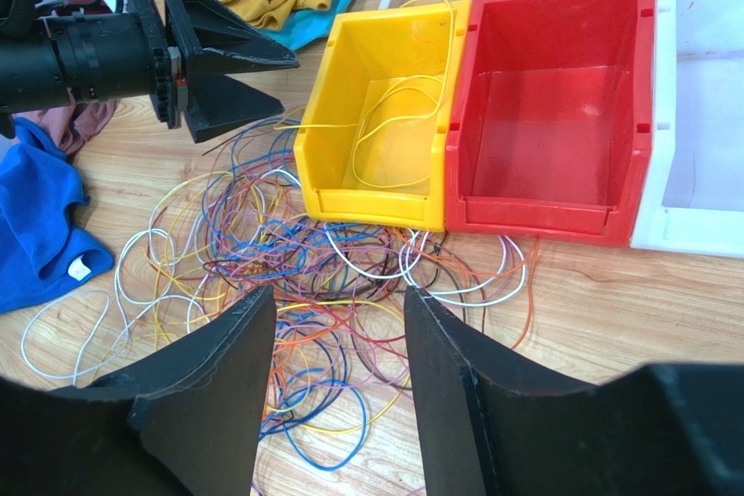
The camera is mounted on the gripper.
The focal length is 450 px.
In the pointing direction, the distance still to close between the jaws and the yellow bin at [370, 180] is 229mm.
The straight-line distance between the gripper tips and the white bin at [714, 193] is 308mm.
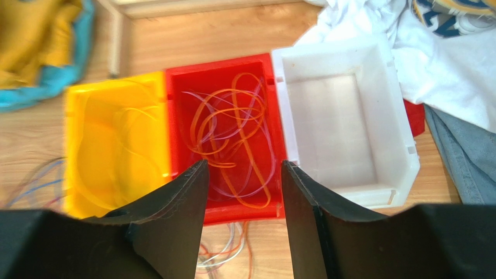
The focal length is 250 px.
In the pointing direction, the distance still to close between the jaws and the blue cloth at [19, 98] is 175mm.
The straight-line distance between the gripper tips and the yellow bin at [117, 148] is 265mm.
